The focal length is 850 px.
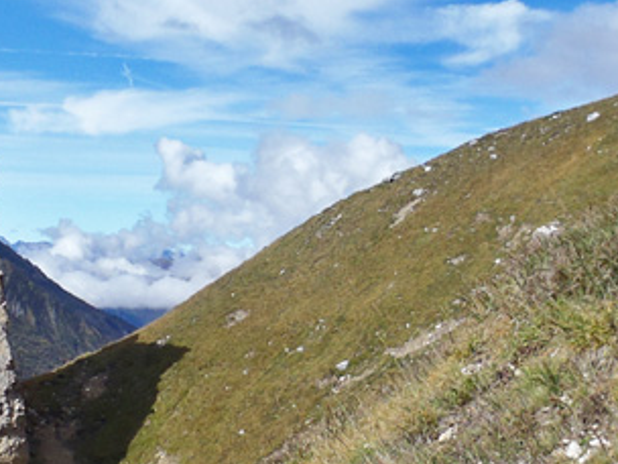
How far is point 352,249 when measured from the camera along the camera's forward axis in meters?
48.5

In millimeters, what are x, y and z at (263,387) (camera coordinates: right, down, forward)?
(-1891, 6807, 38301)

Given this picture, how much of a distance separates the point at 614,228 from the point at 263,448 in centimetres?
2268

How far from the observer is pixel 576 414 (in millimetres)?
7918

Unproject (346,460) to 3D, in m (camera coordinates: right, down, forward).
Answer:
(0.47, 2.62, 9.98)

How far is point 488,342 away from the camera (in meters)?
10.9

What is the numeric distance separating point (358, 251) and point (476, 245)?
9630 mm

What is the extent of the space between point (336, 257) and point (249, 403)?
1336 cm

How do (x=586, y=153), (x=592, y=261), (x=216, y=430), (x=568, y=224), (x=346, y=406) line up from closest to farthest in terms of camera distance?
(x=592, y=261) → (x=568, y=224) → (x=346, y=406) → (x=216, y=430) → (x=586, y=153)

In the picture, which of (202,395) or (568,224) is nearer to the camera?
(568,224)

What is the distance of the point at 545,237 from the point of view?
42.2 ft

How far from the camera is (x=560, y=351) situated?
918cm

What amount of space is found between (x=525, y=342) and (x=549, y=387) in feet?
4.60

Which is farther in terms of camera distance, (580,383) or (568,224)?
(568,224)

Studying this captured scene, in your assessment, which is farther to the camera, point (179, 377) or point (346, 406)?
point (179, 377)

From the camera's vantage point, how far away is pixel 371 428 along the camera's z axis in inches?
428

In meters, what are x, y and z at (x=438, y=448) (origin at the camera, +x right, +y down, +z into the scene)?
(1.35, 2.20, 8.75)

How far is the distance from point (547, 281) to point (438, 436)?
2.96 meters

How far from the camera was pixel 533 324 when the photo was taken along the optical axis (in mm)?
10002

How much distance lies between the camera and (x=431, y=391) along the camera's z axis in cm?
1045

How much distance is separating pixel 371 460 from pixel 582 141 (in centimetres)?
4065

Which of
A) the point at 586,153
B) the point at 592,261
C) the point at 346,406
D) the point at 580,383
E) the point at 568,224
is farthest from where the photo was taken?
the point at 586,153

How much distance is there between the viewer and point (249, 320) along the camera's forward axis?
154ft
